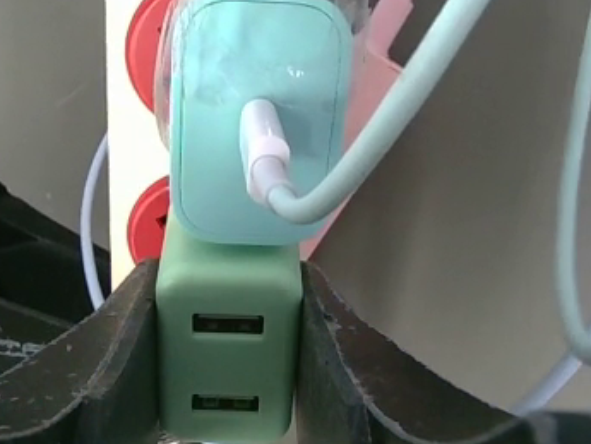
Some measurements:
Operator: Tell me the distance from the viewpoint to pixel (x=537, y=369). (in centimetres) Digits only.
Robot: 23
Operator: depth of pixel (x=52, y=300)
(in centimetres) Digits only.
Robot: 20
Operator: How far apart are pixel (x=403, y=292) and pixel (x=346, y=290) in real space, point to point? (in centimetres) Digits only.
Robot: 2
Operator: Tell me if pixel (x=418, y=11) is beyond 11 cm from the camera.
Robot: Yes
